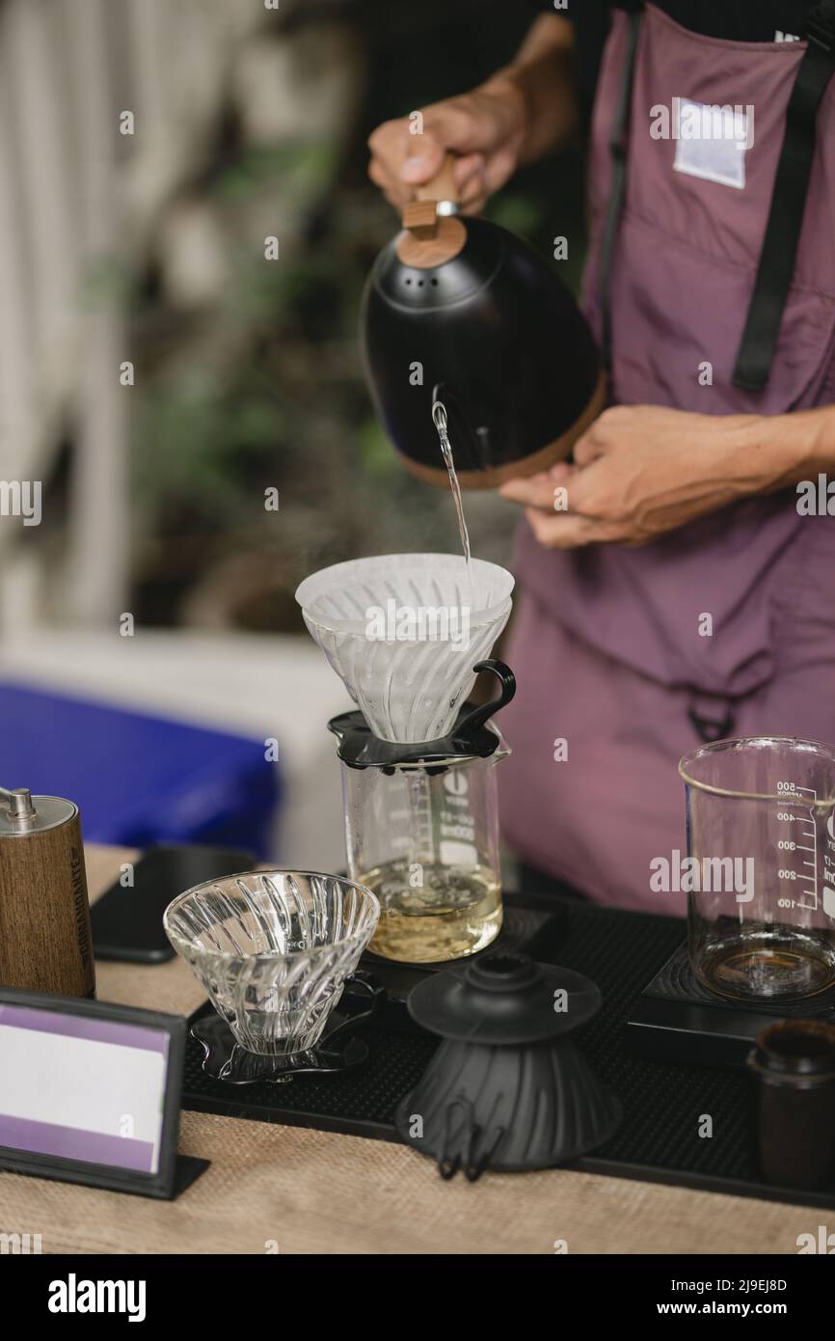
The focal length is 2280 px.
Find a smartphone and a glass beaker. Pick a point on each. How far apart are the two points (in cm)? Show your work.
Smartphone: pixel (153, 896), depth: about 136.2 cm
Glass beaker: pixel (428, 853), depth: about 123.5 cm
Gap across the image: about 16.7 cm
Depth gap = 136.2 - 123.5 = 12.7 cm
Total distance = sqrt(gap across the image^2 + depth gap^2) = sqrt(16.7^2 + 12.7^2) = 21.0 cm
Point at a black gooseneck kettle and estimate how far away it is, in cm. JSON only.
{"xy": [476, 347], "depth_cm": 125.6}
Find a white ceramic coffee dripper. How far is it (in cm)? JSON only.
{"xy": [406, 635], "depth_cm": 111.7}
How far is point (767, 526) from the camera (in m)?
1.374
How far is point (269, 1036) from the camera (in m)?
1.141
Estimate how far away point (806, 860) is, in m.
1.172
